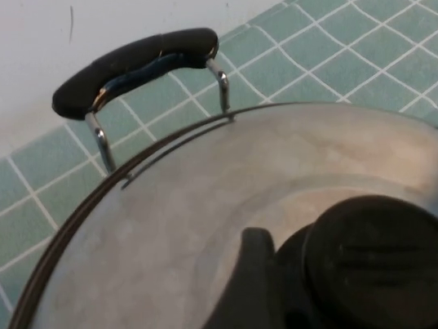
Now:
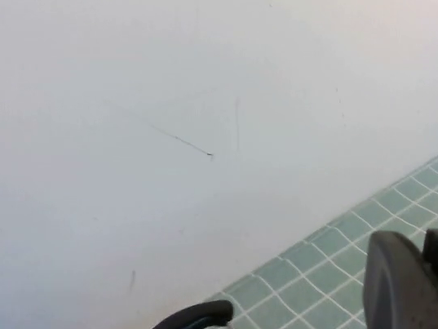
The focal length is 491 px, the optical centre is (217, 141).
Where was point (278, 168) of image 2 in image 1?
out of view
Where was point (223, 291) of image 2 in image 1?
hidden
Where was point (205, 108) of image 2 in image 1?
out of view
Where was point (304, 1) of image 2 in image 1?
out of view
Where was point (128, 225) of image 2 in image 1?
out of view
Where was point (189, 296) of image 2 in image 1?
hidden
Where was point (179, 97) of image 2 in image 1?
out of view
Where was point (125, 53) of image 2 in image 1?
out of view
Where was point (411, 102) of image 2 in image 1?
out of view
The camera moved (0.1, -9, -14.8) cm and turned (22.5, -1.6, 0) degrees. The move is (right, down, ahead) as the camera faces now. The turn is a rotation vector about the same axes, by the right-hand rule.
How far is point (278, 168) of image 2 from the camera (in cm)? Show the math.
In image 1: out of view, so can't triangulate
Depth by eye ≈ 58.9 cm
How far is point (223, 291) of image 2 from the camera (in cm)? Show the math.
In image 1: hidden, so can't triangulate
Depth by eye ≈ 61.4 cm
